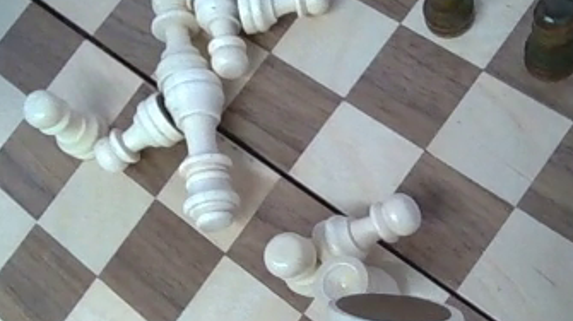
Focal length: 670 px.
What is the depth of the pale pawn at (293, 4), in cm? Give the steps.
Physical size ≈ 2.8 cm
Endpoints: (239, 9), (329, 2)
Size in pixels = √((329 - 239)² + (9 - 2)²) = 90 px
Depth = focal length · physical size / size in pixels = 670 · 2.8 / 90 = 20.8 cm
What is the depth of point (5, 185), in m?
0.221
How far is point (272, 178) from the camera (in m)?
0.200
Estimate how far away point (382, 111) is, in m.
0.199
